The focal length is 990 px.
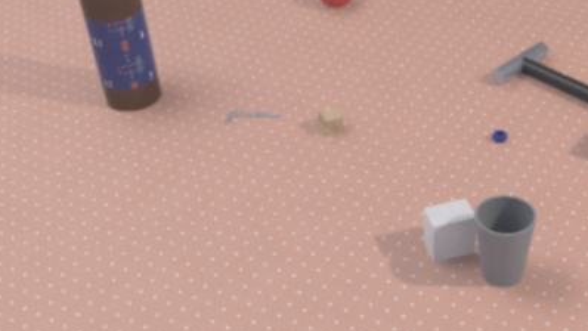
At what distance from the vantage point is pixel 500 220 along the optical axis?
1179mm

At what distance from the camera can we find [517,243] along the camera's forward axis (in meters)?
1.118

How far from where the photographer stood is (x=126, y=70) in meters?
1.508

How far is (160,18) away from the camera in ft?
5.842

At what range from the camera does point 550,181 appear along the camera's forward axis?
1.322m

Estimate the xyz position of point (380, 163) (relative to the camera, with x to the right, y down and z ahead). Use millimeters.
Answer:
(122, -3, 1389)

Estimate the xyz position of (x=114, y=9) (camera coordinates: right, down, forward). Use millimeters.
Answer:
(-255, -222, 1448)

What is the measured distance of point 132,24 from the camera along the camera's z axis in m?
1.474

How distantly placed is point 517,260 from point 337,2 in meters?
0.729

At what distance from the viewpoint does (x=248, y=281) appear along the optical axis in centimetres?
122.7

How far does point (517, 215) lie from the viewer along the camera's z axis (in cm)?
116.6

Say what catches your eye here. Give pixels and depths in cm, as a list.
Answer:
- block [449, 229]: 119.3 cm
- hammer [559, 80]: 147.3 cm
- cup [504, 248]: 112.4 cm
